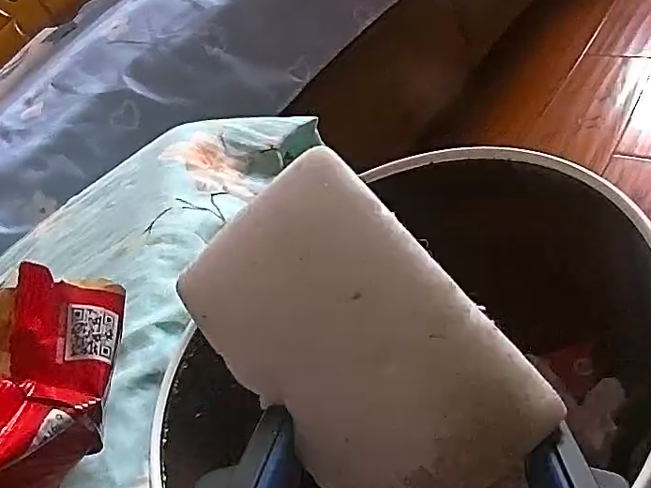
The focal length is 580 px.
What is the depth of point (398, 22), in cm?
88.9
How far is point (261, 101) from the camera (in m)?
0.721
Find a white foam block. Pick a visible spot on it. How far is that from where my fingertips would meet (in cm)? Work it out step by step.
Where the fingertips would meet: at (412, 429), depth ≈ 12.9 cm
White foam block: at (320, 302), depth ≈ 11.6 cm
Forward = object depth - fingertip depth = 11.6 - 12.9 = -1.3 cm
Right of the fingertips ≈ -1.9 cm
Down from the fingertips ≈ -3.0 cm
Total distance = √(forward² + right² + down²) = √((-1.3)² + (-1.9)² + (-3.0)²) = 3.8 cm
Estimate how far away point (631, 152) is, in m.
0.854
